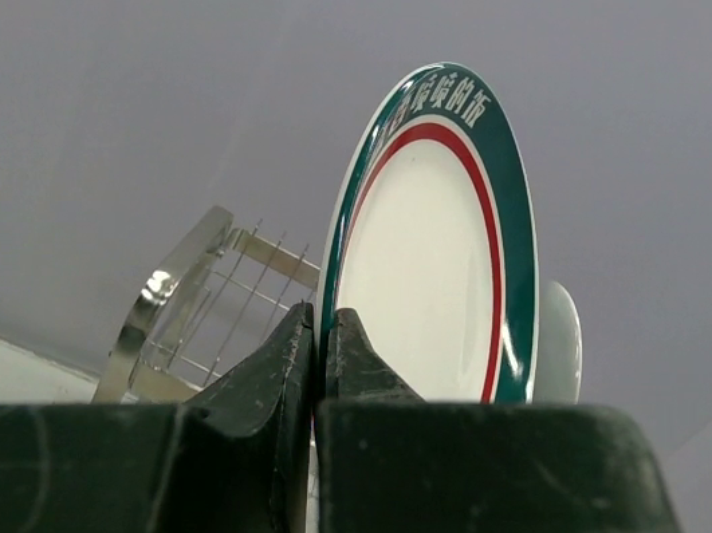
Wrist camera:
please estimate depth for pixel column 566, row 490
0.031 m
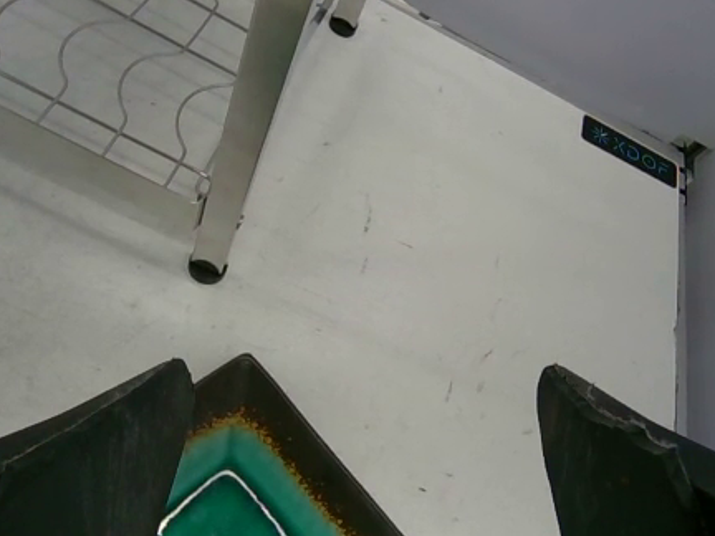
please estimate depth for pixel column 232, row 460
0.351 m
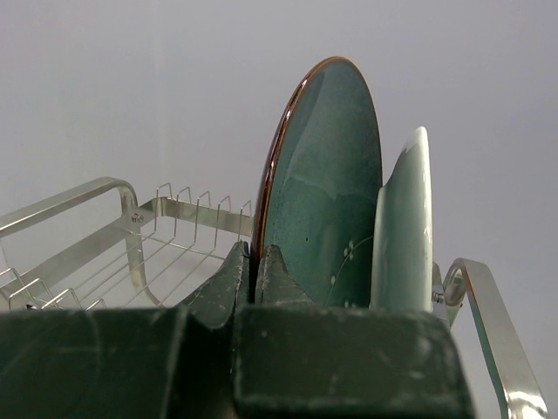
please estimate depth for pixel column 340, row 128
0.217 m
